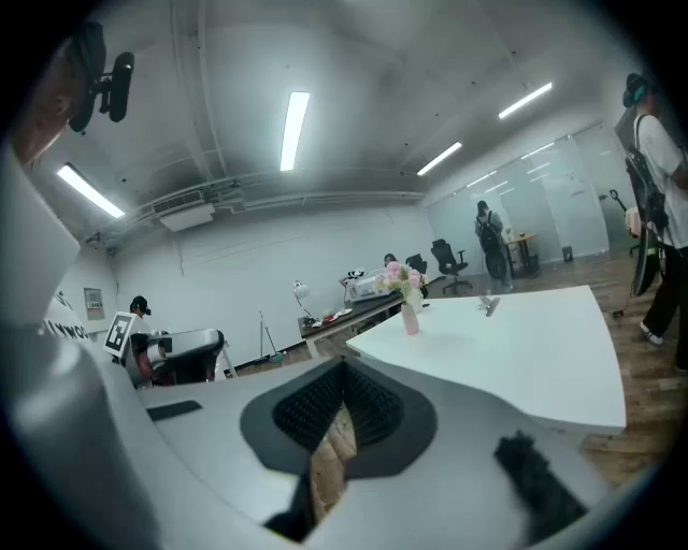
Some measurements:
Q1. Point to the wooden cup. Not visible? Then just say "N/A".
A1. N/A

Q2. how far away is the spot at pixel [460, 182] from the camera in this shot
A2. 3.38 metres

